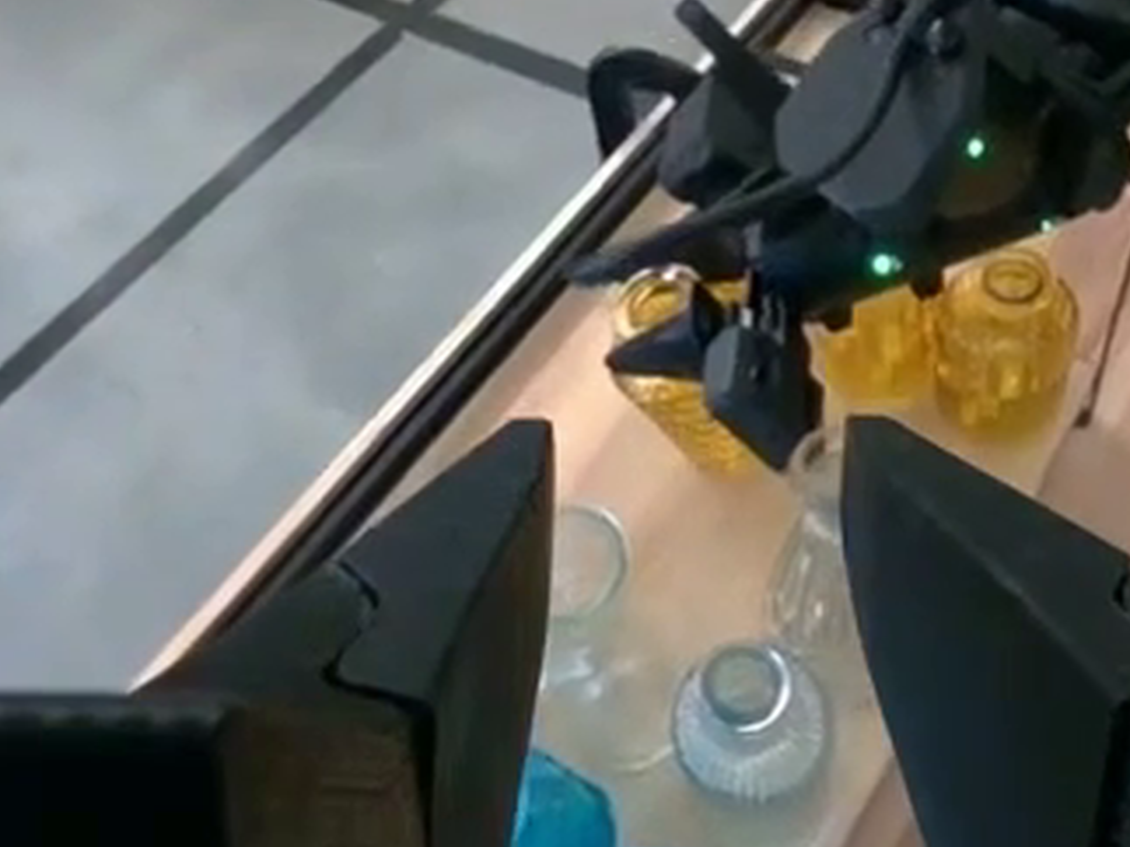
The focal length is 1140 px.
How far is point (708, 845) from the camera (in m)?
0.459
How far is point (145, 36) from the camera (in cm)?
253.3
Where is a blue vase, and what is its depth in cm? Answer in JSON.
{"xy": [568, 824], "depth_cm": 38.5}
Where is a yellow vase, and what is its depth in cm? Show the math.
Position in the image: (1002, 316)
Edges: (935, 343), (1075, 343)
Apparent size = 1075 - 935 = 140 px
Real size ≈ 6.0 cm
Distance from the camera = focal length · real size / apparent size = 1140 · 6.0 / 140 = 48.9 cm
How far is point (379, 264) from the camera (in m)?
1.955
